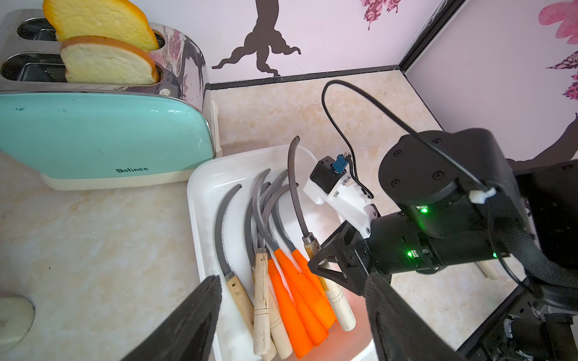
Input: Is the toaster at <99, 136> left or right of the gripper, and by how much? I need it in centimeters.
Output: For the toaster at <99, 136>: 24.1 centimeters to the left.
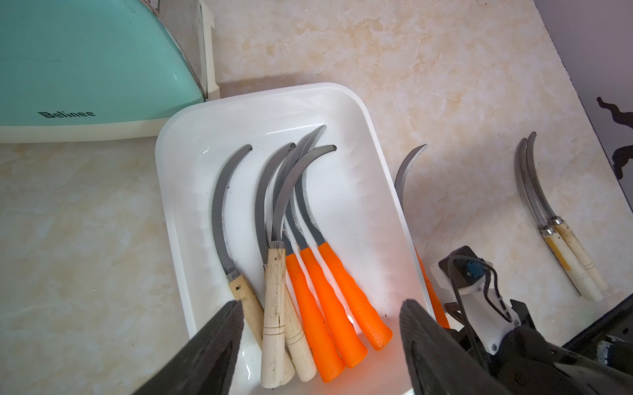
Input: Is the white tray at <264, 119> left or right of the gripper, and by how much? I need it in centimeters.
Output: For the white tray at <264, 119>: 7.2 centimeters to the left.
